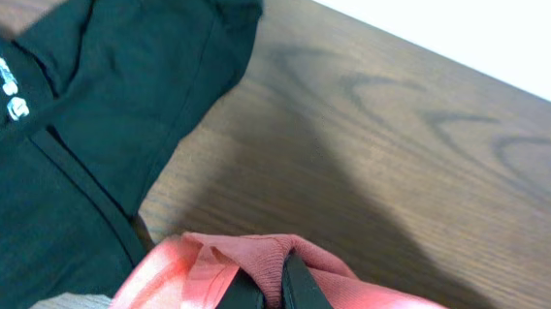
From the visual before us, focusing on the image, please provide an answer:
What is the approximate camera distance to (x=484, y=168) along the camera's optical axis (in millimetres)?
372

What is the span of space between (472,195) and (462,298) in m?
0.113

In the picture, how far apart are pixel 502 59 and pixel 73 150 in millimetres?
486

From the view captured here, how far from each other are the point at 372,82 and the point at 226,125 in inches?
7.14

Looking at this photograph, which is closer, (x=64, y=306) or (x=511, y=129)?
(x=64, y=306)

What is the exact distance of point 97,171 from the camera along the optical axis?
0.866 ft

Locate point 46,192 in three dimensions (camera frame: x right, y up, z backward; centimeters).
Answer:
(-18.4, -3.0, -24.9)

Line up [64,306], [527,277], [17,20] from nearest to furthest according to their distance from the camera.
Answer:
1. [64,306]
2. [17,20]
3. [527,277]

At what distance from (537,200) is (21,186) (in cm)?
53.3

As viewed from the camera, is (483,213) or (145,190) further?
(483,213)

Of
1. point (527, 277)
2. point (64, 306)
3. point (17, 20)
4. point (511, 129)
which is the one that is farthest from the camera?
point (511, 129)

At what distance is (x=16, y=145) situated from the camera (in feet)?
0.824

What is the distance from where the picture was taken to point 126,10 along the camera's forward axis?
30.8 cm

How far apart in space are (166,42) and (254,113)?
0.111 metres

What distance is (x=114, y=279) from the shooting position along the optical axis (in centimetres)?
24.7

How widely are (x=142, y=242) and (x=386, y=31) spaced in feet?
1.207

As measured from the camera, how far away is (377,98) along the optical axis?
366 millimetres

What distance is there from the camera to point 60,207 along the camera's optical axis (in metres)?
0.249

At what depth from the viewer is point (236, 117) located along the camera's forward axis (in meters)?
0.322

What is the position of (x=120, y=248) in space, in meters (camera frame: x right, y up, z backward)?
(-0.125, -0.076, -0.252)

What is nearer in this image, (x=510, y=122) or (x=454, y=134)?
(x=454, y=134)

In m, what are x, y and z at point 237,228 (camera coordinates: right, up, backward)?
(-0.035, -0.068, -0.292)

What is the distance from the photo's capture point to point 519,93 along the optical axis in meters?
0.418
